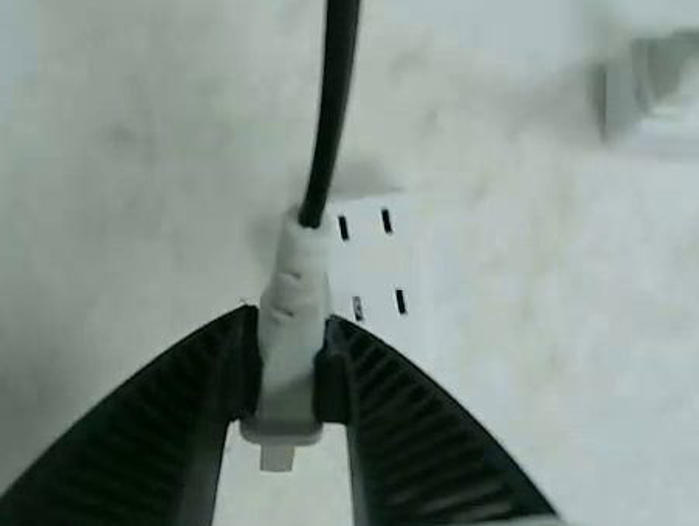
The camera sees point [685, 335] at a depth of 21.6 centimetres.
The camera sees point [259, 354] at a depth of 12.7 centimetres.
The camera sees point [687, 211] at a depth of 22.3 centimetres.
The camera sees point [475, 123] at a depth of 22.1 centimetres.
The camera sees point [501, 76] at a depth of 22.4 centimetres.
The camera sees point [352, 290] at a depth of 18.5 centimetres.
